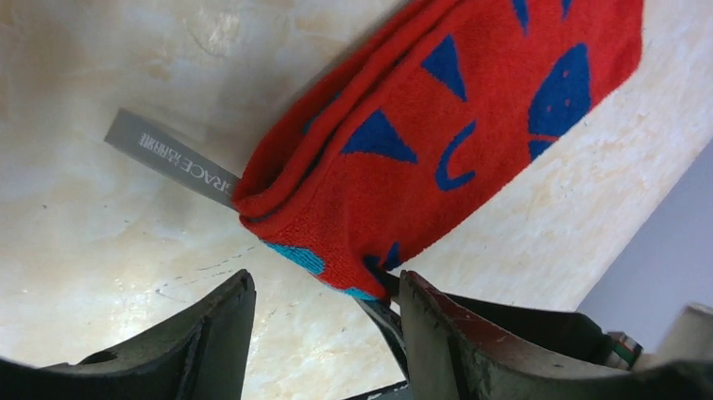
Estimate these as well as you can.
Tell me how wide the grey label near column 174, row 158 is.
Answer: About 1.3 centimeters.
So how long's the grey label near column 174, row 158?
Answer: About 5.0 centimeters.
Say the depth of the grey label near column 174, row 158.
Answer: About 14.3 centimeters.
